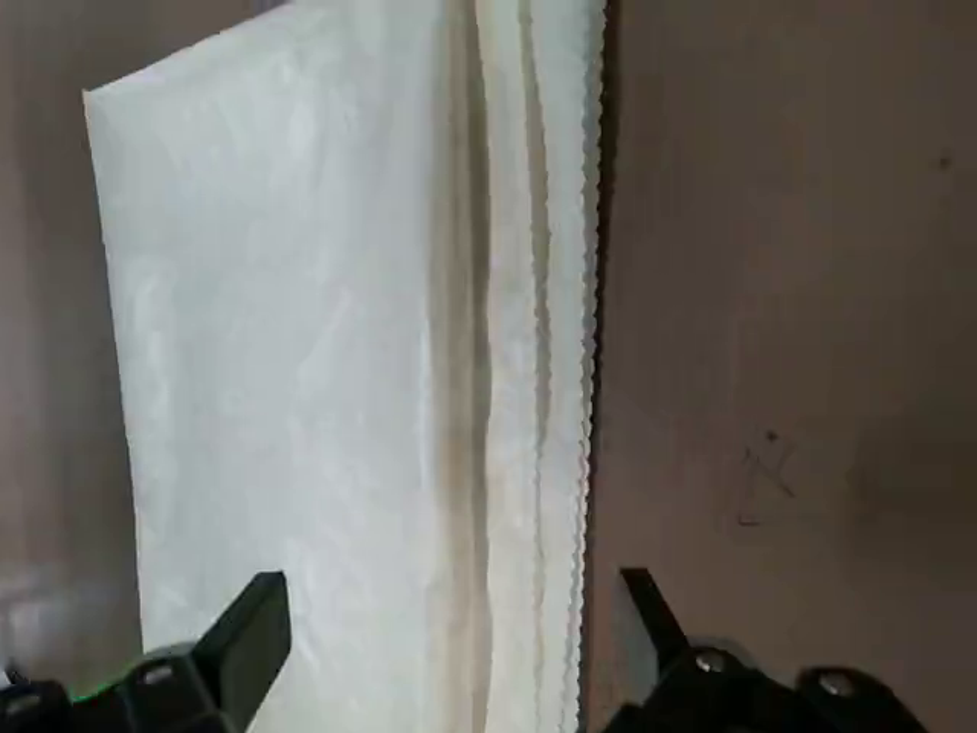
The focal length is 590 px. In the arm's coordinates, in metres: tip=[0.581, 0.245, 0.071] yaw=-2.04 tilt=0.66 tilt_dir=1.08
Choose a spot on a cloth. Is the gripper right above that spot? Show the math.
Cloth: at (347, 202)
Spot straight below the gripper: (579, 509)
Gap right in the picture ≈ -0.112 m
Gap up in the picture ≈ 0.116 m
Picture right, in the arm's axes = (cos(yaw), sin(yaw)) = (cos(-2.04), sin(-2.04)) = (-0.452, -0.892)
Picture up, in the arm's axes = (-sin(yaw), cos(yaw)) = (0.892, -0.452)
Move = gap right × picture right + gap up × picture up = -0.112 × (-0.452, -0.892) + 0.116 × (0.892, -0.452) = (0.154, 0.047) m
Goal = tip + move = (0.581, 0.245) + (0.154, 0.047) = (0.735, 0.292) m
Distance to move = √(0.154² + 0.047²) = 0.161 m
Lined up (within 0.02 m)? 0.161 ≥ 0.02, so no
